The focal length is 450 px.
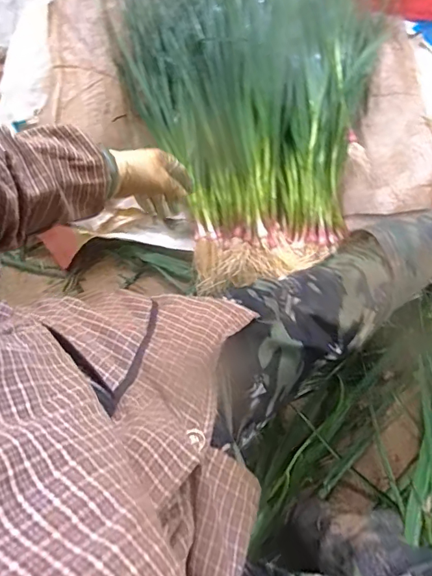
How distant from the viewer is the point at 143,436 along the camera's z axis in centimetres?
32.3

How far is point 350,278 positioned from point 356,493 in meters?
0.383

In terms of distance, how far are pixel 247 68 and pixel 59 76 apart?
34.9cm

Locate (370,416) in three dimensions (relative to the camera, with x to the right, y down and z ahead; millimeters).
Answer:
(258, 208, 755)

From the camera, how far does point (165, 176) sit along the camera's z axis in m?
0.553

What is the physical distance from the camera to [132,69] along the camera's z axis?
84.4 cm

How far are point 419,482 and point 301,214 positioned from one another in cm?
46.0

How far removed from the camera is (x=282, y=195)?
77.4 cm

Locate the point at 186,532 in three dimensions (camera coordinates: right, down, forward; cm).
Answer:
(-1.6, 15.5, 32.4)

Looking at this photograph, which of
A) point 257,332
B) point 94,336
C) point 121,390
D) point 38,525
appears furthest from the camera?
point 257,332

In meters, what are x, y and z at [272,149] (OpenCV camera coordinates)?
(0.099, -0.244, 0.751)

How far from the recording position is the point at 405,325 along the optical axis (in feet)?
2.564

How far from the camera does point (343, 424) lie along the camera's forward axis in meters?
0.760

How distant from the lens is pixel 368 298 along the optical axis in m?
0.538

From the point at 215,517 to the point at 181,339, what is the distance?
0.522 ft

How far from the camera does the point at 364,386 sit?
766 millimetres

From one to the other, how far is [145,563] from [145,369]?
220 mm

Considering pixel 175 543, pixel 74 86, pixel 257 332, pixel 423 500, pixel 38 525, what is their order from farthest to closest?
pixel 74 86
pixel 423 500
pixel 257 332
pixel 175 543
pixel 38 525

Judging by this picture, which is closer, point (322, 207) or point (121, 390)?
point (121, 390)

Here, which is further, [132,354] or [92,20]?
[92,20]

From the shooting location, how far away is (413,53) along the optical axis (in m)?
0.865

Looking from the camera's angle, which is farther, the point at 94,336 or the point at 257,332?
the point at 257,332

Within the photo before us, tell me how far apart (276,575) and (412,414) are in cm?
42.9
